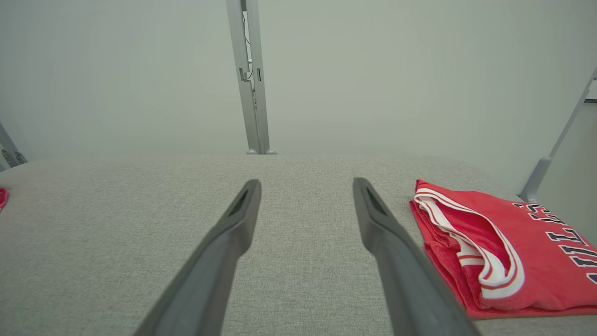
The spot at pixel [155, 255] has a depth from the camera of 10.2 in.
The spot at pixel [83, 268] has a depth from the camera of 9.7 in.
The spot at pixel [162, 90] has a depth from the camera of 28.4 in.
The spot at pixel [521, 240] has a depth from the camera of 9.9 in.
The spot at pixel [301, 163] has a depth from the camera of 17.8 in.
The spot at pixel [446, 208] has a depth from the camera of 11.6 in.
